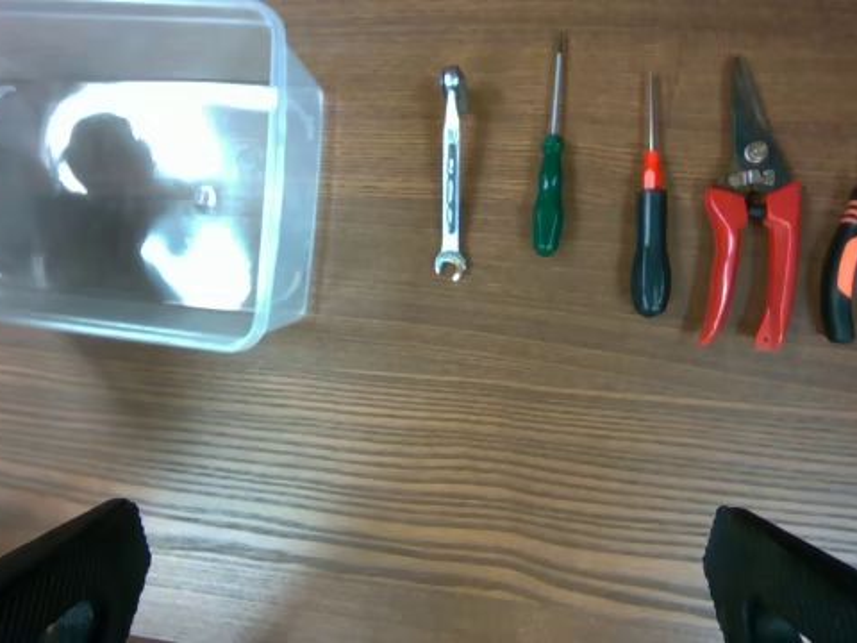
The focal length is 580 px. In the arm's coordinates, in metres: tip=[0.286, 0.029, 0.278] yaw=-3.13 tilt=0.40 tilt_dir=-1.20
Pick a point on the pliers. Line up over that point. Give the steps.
Pliers: at (757, 195)
Going straight down, the gripper lands at: (492, 347)
Offset right in the picture: about 0.156 m
Offset up in the picture: about 0.095 m
Picture right, in the arm's axes = (cos(yaw), sin(yaw)) = (cos(-3.13), sin(-3.13)) = (-1.000, -0.012)
Picture up, in the arm's axes = (-sin(yaw), cos(yaw)) = (0.012, -1.000)
Move = offset right * picture right + offset up * picture up = 0.156 * (-1.000, -0.012) + 0.095 * (0.012, -1.000) = (-0.155, -0.097) m
Goal = tip + move = (0.286, 0.029) + (-0.155, -0.097) = (0.131, -0.068) m
Distance to move = sqrt((-0.155)^2 + (-0.097)^2) = 0.183 m
Lined up to begin with (within 0.02 m)? 0.183 >= 0.02, so no
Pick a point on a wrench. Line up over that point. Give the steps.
Wrench: at (452, 258)
Going straight down, the gripper lands at: (492, 347)
Offset right in the picture: about -0.026 m
Offset up in the picture: about 0.058 m
Picture right, in the arm's axes = (cos(yaw), sin(yaw)) = (cos(-3.13), sin(-3.13)) = (-1.000, -0.012)
Picture up, in the arm's axes = (-sin(yaw), cos(yaw)) = (0.012, -1.000)
Move = offset right * picture right + offset up * picture up = -0.026 * (-1.000, -0.012) + 0.058 * (0.012, -1.000) = (0.027, -0.058) m
Goal = tip + move = (0.286, 0.029) + (0.027, -0.058) = (0.313, -0.029) m
Distance to move = sqrt(0.027^2 + (-0.058)^2) = 0.064 m
Lined up to begin with (within 0.02 m)? 0.064 >= 0.02, so no
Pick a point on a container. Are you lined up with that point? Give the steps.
Container: at (91, 159)
Going straight down, the gripper lands at: (492, 347)
Offset right in the picture: about -0.298 m
Offset up in the picture: about 0.132 m
Picture right, in the arm's axes = (cos(yaw), sin(yaw)) = (cos(-3.13), sin(-3.13)) = (-1.000, -0.012)
Picture up, in the arm's axes = (-sin(yaw), cos(yaw)) = (0.012, -1.000)
Move = offset right * picture right + offset up * picture up = -0.298 * (-1.000, -0.012) + 0.132 * (0.012, -1.000) = (0.300, -0.128) m
Goal = tip + move = (0.286, 0.029) + (0.300, -0.128) = (0.586, -0.099) m
Distance to move = sqrt(0.300^2 + (-0.128)^2) = 0.326 m
Lined up (within 0.02 m)? 0.326 >= 0.02, so no
